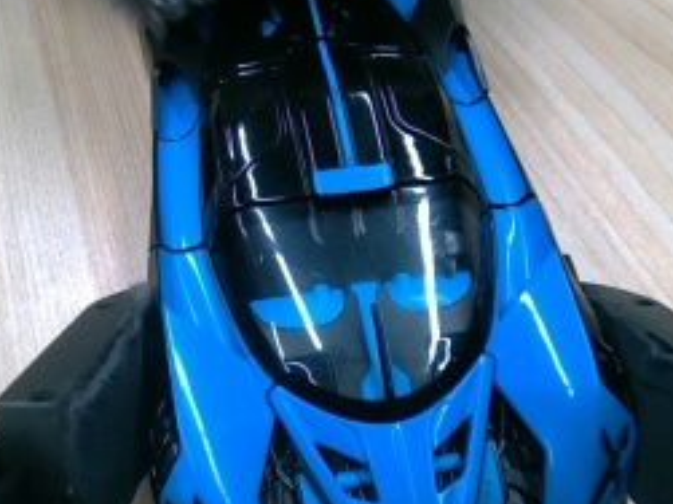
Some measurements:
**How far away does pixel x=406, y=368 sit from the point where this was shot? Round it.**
3 in

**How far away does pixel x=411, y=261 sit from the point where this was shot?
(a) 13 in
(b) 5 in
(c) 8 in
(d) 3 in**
(d)

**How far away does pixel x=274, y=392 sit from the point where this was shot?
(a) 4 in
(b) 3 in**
(b)

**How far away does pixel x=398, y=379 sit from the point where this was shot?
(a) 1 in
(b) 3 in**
(b)

